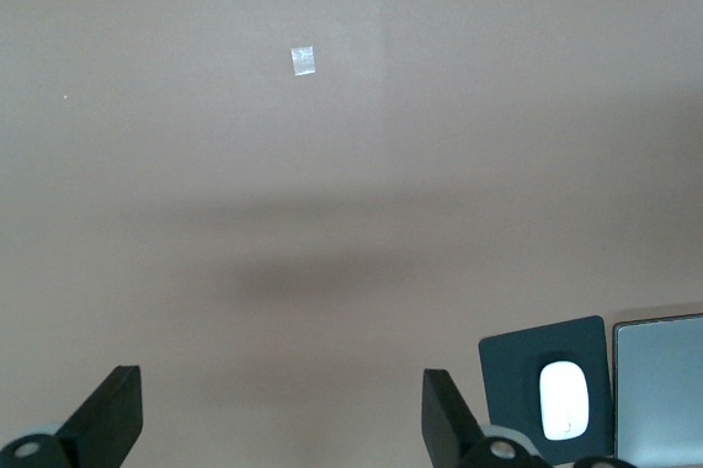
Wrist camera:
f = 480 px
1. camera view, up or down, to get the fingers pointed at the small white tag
Should be up.
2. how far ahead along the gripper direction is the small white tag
Close to 39.5 centimetres.
